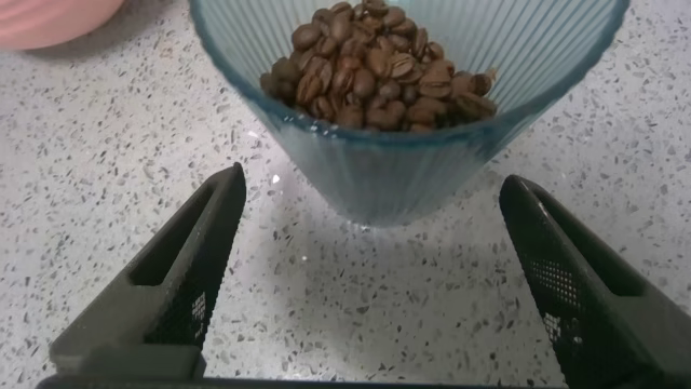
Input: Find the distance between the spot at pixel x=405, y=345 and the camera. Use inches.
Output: It's about 5.7in away.
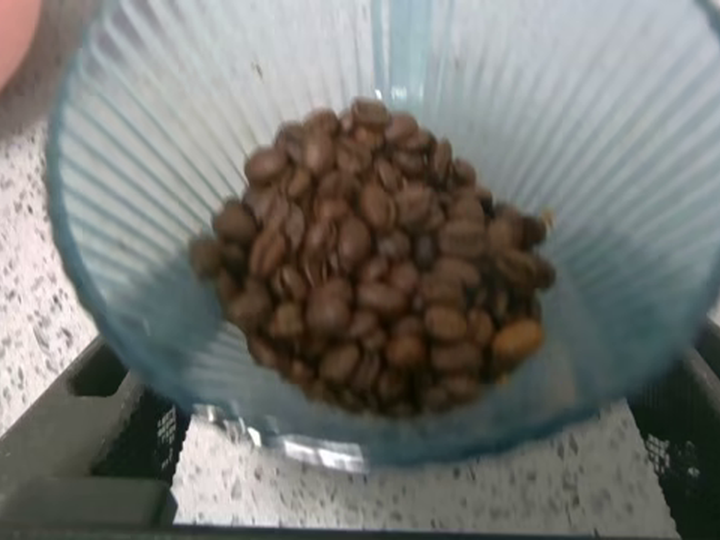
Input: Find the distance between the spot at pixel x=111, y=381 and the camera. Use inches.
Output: It's about 3.3in away.
